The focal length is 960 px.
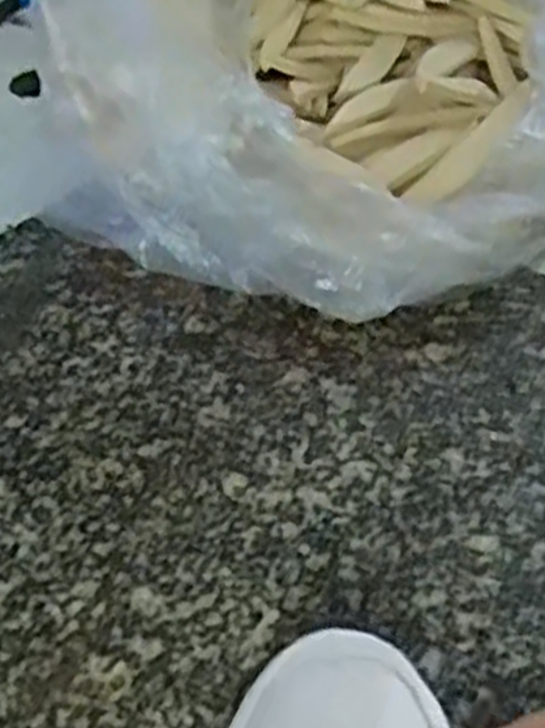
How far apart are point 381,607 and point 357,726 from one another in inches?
2.74

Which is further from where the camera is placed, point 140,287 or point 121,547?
point 140,287

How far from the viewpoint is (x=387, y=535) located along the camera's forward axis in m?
0.31

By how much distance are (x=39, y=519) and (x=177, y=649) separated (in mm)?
66

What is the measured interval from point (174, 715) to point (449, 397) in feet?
0.48

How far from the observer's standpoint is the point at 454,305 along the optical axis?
0.37 meters

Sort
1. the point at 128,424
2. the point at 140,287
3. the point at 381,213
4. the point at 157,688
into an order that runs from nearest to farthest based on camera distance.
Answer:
the point at 157,688, the point at 381,213, the point at 128,424, the point at 140,287

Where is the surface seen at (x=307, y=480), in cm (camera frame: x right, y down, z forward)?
(1.2, 4.0, 32.5)

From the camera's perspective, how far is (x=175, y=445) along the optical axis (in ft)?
1.10

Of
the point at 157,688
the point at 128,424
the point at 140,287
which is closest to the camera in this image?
the point at 157,688

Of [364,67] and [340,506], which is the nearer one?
[340,506]

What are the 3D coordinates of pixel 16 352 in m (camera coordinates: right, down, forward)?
(-0.097, -0.004, 0.365)

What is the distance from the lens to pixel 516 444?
1.088ft

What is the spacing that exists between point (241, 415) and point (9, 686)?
11.7 cm

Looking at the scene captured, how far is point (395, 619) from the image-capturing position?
293mm

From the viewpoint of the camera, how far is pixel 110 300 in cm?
38.0

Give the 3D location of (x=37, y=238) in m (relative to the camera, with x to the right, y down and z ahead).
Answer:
(-0.098, -0.052, 0.403)

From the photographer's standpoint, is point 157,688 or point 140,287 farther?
point 140,287

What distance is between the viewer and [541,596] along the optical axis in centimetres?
29.6

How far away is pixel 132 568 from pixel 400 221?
141 millimetres

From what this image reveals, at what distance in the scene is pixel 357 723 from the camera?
229mm

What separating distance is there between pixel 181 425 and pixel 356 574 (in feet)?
0.27

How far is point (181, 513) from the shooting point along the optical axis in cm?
31.9
